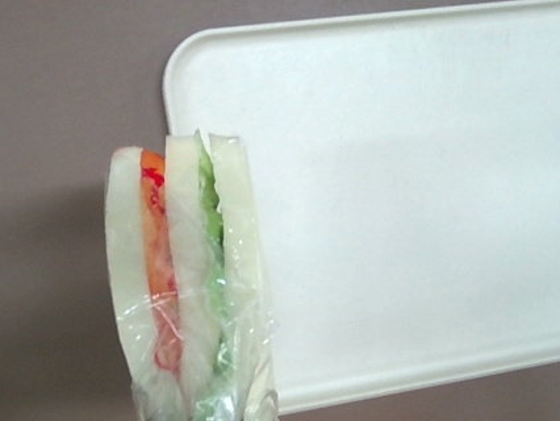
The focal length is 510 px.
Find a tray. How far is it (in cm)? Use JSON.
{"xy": [462, 187], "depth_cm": 36.3}
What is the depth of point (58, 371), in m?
0.355
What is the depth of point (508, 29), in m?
0.339
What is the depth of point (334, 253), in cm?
36.2
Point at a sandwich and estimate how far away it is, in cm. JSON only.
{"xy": [188, 319], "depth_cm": 13.1}
